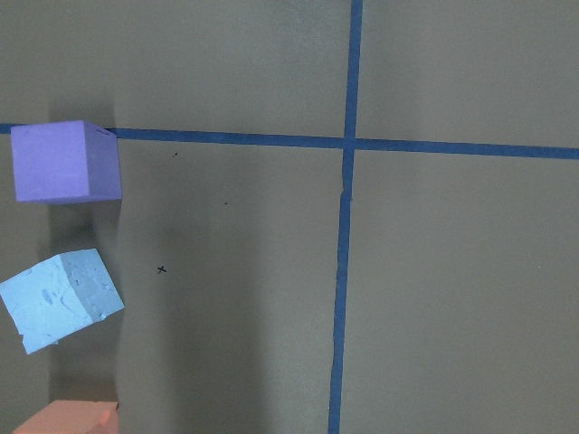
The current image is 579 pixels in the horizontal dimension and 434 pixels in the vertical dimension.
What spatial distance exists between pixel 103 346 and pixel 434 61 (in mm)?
398

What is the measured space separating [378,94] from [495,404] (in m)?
0.299

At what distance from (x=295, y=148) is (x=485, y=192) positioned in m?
0.175

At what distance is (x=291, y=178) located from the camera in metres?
0.380

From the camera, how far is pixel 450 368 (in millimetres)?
376

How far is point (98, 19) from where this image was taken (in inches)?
15.15

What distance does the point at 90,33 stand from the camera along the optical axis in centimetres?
38.5

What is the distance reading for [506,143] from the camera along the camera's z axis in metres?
0.376

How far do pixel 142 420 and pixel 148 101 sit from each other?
0.293 m

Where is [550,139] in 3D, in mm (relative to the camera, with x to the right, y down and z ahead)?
(233, -68, 375)

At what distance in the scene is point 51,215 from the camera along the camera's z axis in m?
0.386

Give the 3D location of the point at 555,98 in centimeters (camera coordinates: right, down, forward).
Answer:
(23.8, -10.6, 37.5)

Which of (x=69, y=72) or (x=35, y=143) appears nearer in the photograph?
(x=35, y=143)

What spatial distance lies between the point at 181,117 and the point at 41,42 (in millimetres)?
149

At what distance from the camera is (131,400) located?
1.257 feet

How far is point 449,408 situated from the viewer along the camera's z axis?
0.376 metres

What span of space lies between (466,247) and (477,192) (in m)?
0.051

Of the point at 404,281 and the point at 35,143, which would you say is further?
the point at 404,281

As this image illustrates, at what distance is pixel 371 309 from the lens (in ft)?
1.240

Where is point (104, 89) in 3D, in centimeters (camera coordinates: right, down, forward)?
(-17.1, -11.7, 38.4)

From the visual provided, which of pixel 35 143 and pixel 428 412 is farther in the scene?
pixel 428 412
